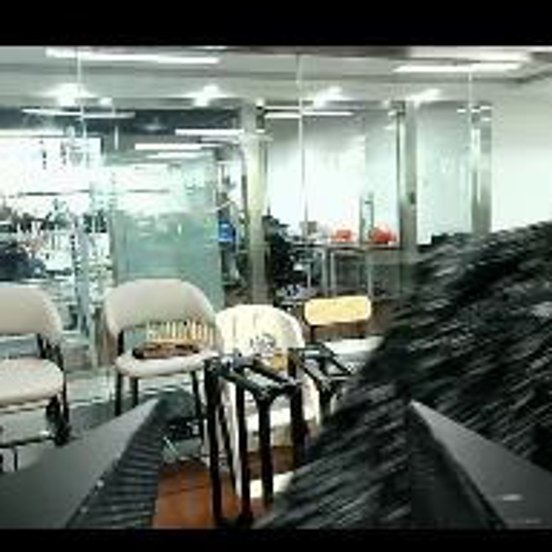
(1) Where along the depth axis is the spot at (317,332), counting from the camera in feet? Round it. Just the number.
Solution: 10
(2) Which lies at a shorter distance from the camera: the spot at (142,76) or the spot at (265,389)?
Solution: spot at (265,389)
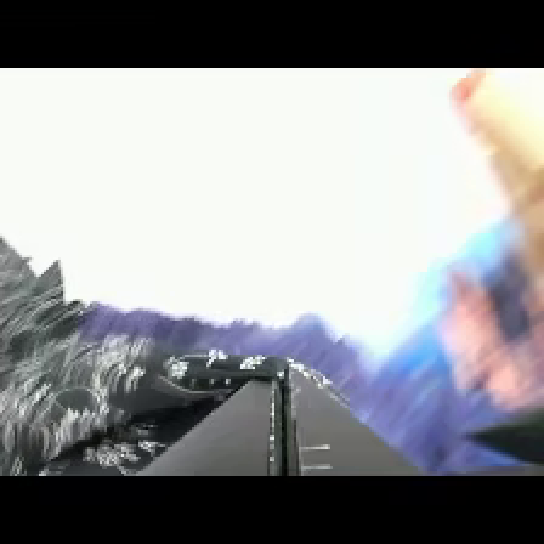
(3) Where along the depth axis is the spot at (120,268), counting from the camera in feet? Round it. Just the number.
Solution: 2
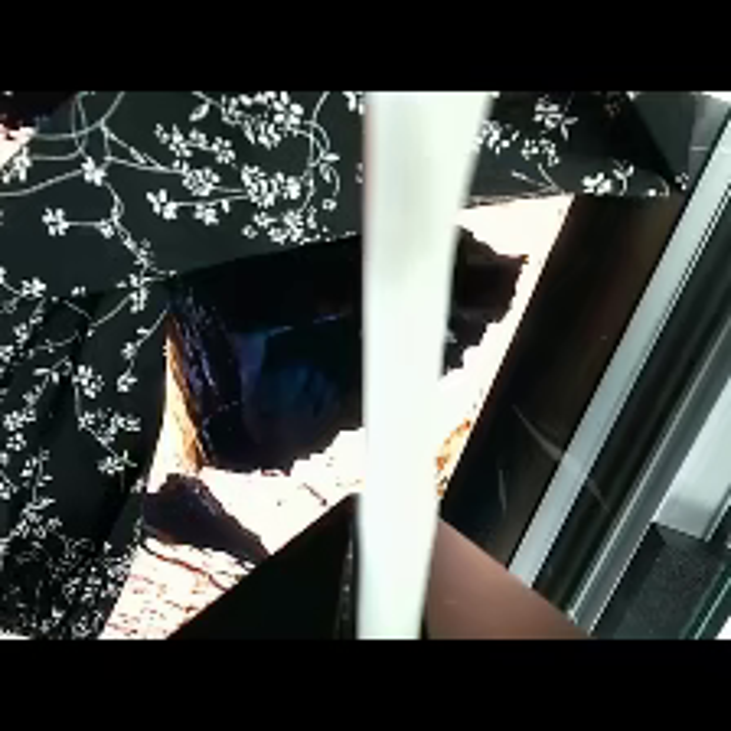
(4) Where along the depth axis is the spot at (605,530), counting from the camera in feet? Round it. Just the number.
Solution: 1
